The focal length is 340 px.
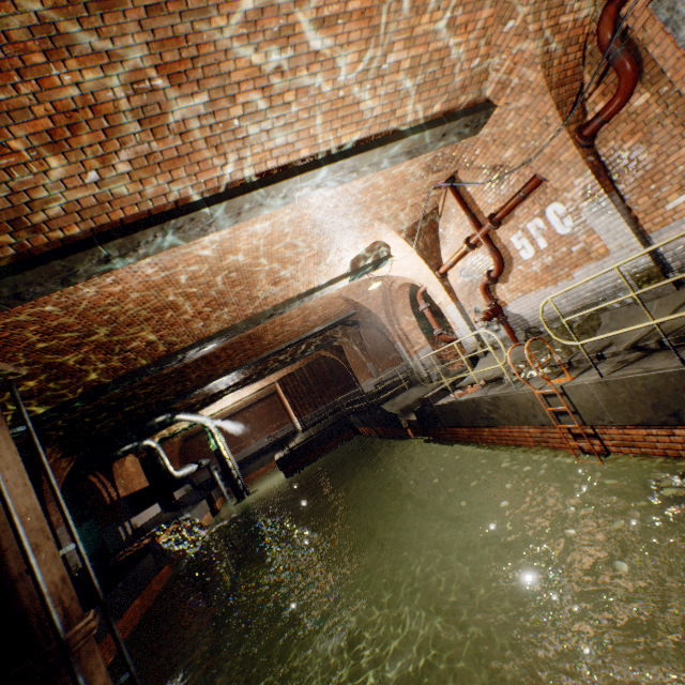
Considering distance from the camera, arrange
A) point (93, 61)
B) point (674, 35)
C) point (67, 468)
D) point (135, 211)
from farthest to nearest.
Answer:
point (67, 468) → point (674, 35) → point (135, 211) → point (93, 61)

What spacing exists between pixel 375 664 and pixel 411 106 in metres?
13.0

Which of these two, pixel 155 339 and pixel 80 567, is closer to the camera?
pixel 155 339

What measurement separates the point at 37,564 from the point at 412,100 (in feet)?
26.6

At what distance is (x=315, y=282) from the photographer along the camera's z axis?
9281 mm

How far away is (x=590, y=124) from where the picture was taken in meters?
5.27

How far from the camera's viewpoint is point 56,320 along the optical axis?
5387mm

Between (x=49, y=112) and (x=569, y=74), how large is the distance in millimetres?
6603

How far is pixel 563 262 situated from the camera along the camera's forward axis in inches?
270

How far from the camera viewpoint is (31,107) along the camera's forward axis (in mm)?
2707

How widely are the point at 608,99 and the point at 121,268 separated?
23.9ft

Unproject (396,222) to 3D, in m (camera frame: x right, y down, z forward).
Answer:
(1.39, -3.09, 8.80)

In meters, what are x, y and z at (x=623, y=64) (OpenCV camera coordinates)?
(3.79, -3.75, 4.62)

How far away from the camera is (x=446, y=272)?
1019cm

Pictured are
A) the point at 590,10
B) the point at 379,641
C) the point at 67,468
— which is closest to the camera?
the point at 590,10

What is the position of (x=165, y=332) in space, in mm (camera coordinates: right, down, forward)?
(-3956, -227, 7648)

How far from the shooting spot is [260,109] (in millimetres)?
3676

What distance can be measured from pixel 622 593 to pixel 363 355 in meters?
14.6

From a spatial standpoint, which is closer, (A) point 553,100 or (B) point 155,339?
(A) point 553,100

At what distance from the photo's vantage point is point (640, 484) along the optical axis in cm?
492

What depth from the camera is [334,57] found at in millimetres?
3631

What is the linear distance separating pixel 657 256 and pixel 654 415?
2.79 metres
